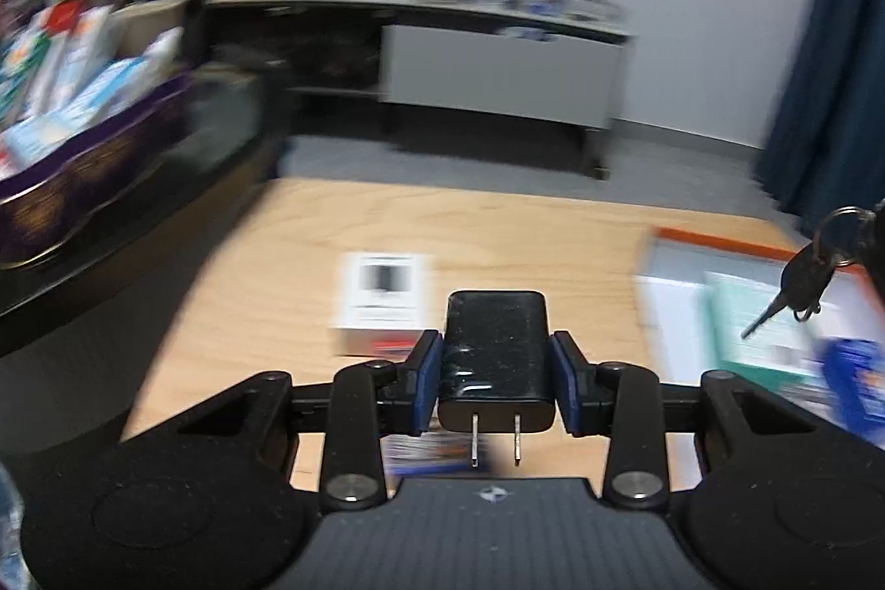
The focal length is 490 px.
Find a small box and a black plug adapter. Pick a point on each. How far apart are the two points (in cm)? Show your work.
Small box: at (381, 320), depth ≈ 28.7 cm
Black plug adapter: at (496, 378), depth ≈ 13.4 cm
Gap in the image plane ≈ 7.2 cm
Depth gap = 28.7 - 13.4 = 15.3 cm
Straight-line distance = sqrt(gap in the image plane^2 + depth gap^2) = sqrt(7.2^2 + 15.3^2) = 16.9 cm
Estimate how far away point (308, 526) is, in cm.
5.2
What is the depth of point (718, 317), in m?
0.326
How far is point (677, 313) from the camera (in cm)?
36.8
